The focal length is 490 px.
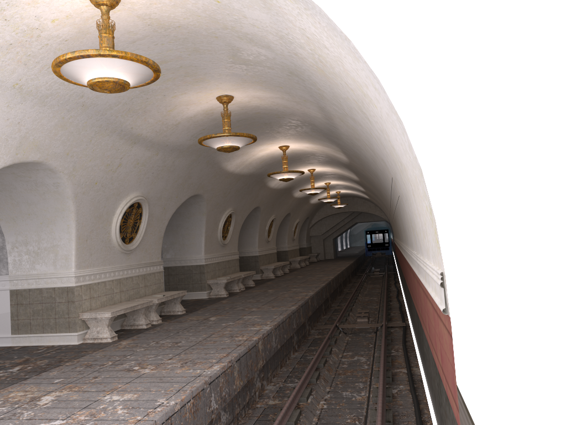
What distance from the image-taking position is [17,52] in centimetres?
528

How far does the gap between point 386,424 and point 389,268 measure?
1183 inches

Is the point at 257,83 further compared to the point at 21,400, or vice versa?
the point at 257,83

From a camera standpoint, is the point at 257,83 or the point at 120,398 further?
the point at 257,83

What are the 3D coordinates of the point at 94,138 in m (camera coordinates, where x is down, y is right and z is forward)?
(-1.16, -2.93, 7.64)

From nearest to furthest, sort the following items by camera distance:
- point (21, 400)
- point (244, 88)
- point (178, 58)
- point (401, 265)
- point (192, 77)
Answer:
point (21, 400)
point (178, 58)
point (192, 77)
point (244, 88)
point (401, 265)

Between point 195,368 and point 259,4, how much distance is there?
424 cm

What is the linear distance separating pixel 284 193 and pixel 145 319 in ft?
38.7

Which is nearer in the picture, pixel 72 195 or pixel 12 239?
pixel 72 195

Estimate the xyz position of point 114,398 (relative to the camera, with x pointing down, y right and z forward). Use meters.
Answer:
(1.91, -1.74, 5.06)

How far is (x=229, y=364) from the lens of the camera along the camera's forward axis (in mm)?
6310

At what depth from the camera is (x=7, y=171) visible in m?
7.38

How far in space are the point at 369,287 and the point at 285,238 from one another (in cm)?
501

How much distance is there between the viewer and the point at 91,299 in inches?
344

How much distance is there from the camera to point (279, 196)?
2030 cm

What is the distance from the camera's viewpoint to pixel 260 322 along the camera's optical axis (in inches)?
360

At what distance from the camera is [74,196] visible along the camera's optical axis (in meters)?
8.03

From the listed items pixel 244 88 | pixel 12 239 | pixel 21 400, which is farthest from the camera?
pixel 12 239

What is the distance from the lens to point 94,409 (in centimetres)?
474

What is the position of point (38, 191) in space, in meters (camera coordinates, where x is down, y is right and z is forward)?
(-0.34, -3.95, 7.92)

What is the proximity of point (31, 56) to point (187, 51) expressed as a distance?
1.81 metres

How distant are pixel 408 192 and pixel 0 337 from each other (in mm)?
7594

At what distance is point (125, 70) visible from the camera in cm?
460
